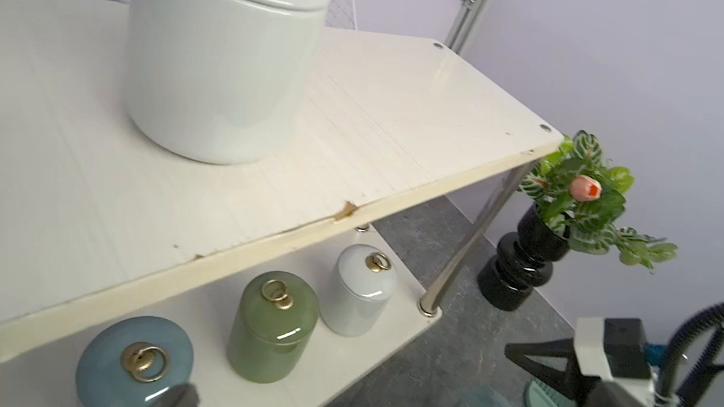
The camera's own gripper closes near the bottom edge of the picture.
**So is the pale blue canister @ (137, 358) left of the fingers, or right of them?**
From what I can see, left.

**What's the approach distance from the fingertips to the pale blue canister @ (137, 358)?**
The pale blue canister @ (137, 358): 14.0 centimetres.

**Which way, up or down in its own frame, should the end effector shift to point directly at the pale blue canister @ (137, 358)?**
You'd move down.

